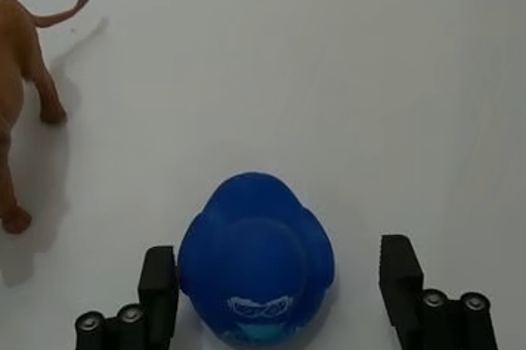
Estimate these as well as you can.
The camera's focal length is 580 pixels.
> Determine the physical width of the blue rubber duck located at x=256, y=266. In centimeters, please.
4.1
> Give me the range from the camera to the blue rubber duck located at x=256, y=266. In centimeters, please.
14.8
